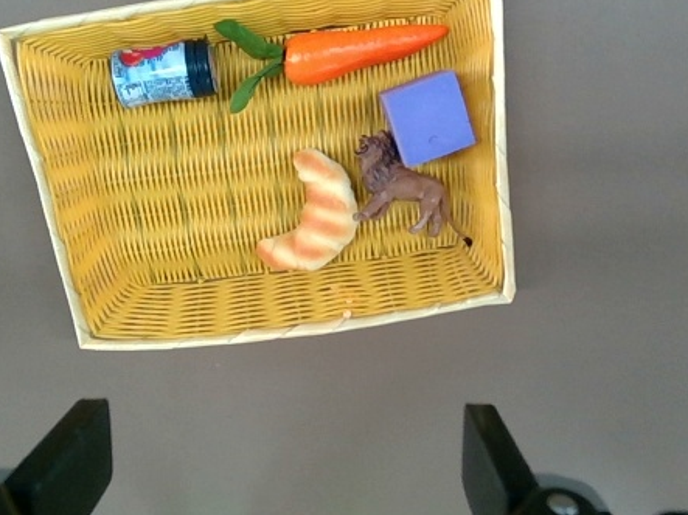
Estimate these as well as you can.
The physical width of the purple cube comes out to 61 mm.
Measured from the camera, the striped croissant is 527 mm away.
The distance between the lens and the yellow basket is 552 mm.
